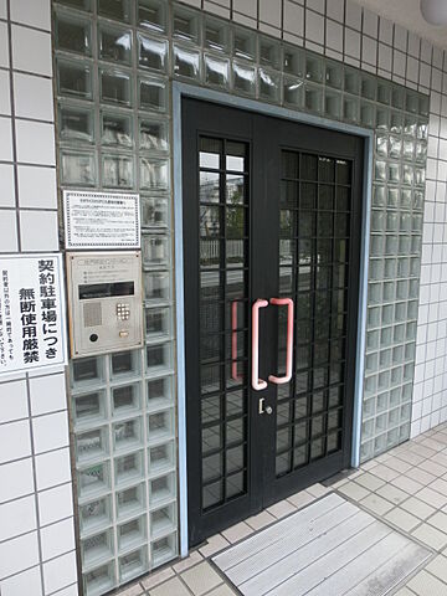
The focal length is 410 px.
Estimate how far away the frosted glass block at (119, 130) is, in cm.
162.2
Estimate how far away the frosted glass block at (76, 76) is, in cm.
151.0
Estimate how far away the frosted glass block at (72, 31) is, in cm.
151.0
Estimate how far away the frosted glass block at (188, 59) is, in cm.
175.8
